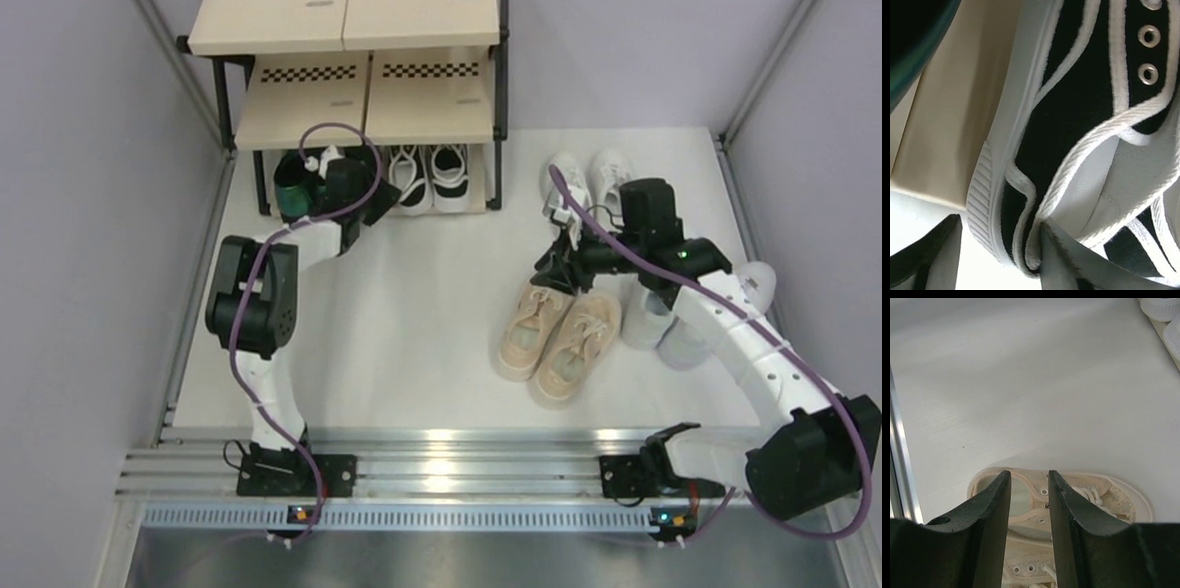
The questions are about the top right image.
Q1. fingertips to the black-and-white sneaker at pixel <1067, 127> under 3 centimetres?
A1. No

